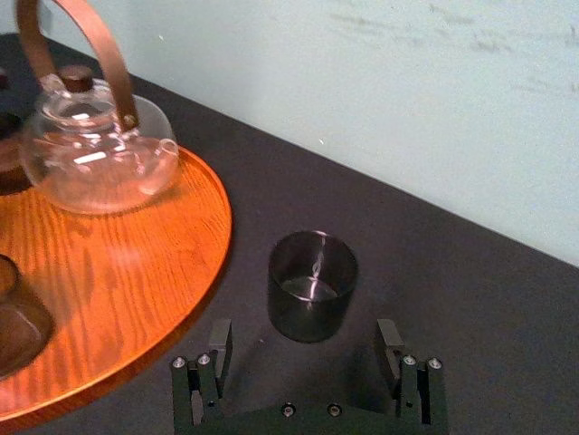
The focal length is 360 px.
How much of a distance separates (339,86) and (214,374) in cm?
34.5

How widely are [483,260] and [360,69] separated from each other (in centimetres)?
23.3

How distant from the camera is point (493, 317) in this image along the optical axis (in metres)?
0.301

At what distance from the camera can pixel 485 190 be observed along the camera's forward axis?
372 mm

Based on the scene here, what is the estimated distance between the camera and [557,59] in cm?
28.2

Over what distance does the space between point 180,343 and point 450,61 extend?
13.27 inches

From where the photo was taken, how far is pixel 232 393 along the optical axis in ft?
0.797

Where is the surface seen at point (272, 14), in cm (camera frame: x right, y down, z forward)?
(-2.1, -23.6, 39.9)

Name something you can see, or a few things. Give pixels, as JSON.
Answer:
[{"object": "glass", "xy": [312, 285]}]

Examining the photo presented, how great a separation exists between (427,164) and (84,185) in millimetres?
346

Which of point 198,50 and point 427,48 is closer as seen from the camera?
point 427,48

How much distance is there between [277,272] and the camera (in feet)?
0.955

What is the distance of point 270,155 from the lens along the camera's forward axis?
0.456m

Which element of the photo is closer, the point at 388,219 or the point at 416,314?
the point at 416,314

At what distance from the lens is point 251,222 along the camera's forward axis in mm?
365

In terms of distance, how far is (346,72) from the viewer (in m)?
0.389

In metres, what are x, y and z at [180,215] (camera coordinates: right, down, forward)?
(-0.113, -0.008, 0.363)

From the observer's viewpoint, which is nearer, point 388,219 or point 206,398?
point 206,398
